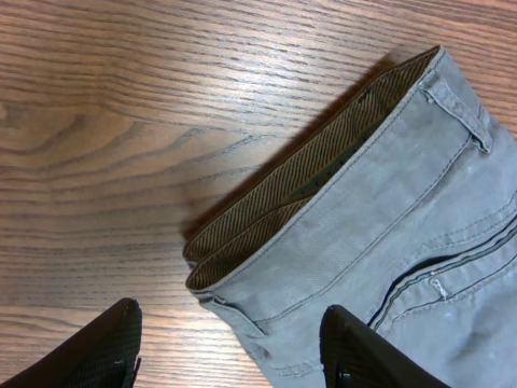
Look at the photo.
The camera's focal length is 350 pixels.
Which vertical edge of the frame is not the closest one to the stitched back pocket seen at (446, 276), left or right?
Answer: left
Someone facing the camera is told to glance toward the stitched back pocket seen at (446, 276). With 12 o'clock straight ahead, should they glance nearer 3 o'clock or 9 o'clock?
Answer: 9 o'clock
